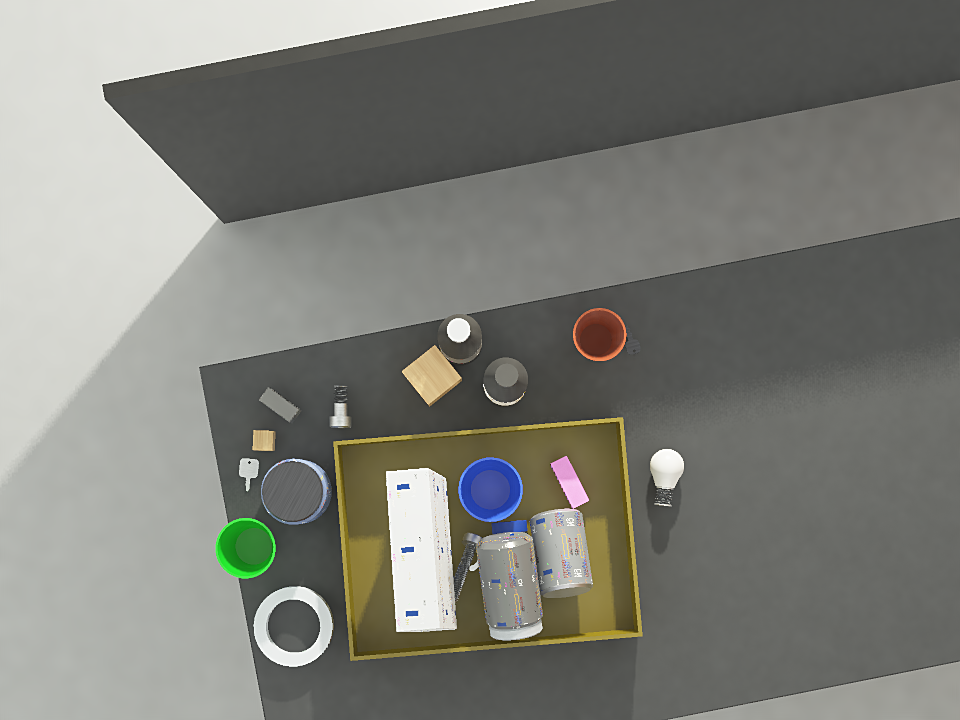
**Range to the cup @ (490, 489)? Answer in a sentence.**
The camera is 2.58 metres from the cup @ (490, 489).

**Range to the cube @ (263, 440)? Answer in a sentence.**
The camera is 2.56 metres from the cube @ (263, 440).

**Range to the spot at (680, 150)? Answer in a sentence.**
The camera is 3.37 metres from the spot at (680, 150).

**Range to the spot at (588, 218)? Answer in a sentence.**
The camera is 3.36 metres from the spot at (588, 218).

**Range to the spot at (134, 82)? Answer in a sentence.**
The camera is 2.31 metres from the spot at (134, 82).

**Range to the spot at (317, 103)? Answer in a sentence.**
The camera is 2.55 metres from the spot at (317, 103).

